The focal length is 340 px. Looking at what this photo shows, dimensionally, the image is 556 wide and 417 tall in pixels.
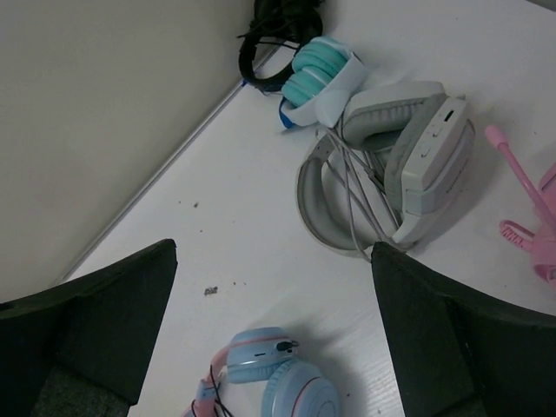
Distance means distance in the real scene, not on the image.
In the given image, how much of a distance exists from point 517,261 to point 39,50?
2.252ft

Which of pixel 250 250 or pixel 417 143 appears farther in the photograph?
pixel 250 250

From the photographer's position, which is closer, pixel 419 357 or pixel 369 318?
pixel 419 357

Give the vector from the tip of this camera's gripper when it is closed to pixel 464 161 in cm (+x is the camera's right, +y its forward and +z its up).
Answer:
(16.9, 16.1, 6.0)

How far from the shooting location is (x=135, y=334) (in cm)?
11.2

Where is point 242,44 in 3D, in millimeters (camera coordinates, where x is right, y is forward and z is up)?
(-79, 623, 296)

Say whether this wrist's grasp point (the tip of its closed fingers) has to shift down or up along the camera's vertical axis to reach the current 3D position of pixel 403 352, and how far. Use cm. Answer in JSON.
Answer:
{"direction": "down", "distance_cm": 2.8}

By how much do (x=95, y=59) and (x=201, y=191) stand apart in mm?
276

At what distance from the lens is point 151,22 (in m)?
0.55

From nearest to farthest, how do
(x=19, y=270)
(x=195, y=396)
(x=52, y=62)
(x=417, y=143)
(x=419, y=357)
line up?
(x=419, y=357)
(x=417, y=143)
(x=195, y=396)
(x=52, y=62)
(x=19, y=270)

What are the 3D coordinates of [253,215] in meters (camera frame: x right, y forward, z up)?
(-0.050, 0.526, -0.014)

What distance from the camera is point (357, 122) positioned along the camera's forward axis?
1.173ft

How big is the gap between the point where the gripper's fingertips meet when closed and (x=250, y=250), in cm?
36.1

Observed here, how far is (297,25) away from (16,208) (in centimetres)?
65.7

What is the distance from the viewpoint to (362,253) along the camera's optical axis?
1.180 ft

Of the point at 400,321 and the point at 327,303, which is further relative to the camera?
the point at 327,303

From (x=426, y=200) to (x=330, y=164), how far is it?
173 mm

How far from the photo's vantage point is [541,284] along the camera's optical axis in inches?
11.53

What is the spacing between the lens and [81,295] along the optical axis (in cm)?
8.7

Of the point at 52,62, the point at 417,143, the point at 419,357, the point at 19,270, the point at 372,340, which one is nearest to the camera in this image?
the point at 419,357

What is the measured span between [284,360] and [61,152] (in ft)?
1.91

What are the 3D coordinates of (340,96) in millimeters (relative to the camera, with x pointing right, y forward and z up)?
(64, 394, 126)

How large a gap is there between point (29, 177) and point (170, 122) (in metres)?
0.29

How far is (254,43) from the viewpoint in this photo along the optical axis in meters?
0.63

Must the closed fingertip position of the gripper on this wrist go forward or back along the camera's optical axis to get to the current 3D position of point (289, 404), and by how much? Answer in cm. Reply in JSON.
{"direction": "forward", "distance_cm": 16.4}

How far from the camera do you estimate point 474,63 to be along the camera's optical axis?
395mm

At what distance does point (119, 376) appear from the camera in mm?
102
